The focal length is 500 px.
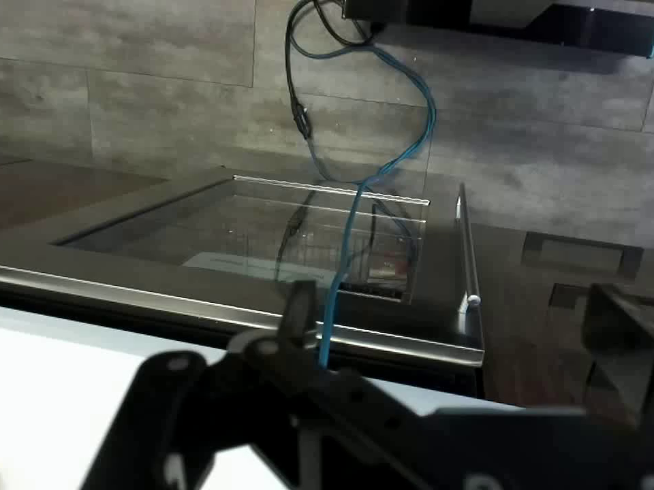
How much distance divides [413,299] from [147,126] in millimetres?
943

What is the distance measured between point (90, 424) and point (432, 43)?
0.940 meters

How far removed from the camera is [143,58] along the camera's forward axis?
1.205 m

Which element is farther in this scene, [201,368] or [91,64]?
[91,64]

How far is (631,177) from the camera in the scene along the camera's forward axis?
1045 millimetres

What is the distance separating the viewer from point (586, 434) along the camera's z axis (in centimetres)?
8.8

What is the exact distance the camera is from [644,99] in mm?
993

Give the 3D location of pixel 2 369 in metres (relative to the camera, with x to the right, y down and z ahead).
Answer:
(-0.333, 0.129, 0.535)

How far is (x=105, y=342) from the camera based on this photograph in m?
0.503

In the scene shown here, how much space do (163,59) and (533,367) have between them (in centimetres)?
105.8

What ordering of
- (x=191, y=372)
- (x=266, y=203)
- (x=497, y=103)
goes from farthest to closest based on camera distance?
(x=497, y=103), (x=266, y=203), (x=191, y=372)

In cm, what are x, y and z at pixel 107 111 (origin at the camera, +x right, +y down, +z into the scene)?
(-53.8, -32.9, 126.5)

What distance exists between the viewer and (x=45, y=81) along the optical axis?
128.2cm

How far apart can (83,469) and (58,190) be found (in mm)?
682

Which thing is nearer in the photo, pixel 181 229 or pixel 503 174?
pixel 181 229

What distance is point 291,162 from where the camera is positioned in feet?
3.905

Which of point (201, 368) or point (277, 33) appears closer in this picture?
point (201, 368)

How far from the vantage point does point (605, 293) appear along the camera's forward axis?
14.4 centimetres

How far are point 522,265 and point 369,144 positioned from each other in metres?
0.458

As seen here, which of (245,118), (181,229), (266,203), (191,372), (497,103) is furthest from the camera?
(245,118)

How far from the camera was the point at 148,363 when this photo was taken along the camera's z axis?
0.110m

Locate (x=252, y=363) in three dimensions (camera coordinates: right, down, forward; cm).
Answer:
(-1.6, 2.6, 11.1)

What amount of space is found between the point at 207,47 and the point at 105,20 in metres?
0.256
